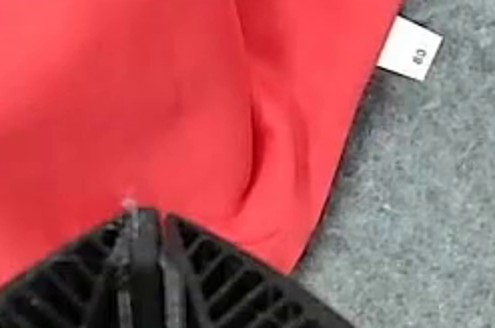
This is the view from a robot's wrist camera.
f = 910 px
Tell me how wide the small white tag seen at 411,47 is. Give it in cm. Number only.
1.4
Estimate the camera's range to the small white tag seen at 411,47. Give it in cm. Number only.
25.8
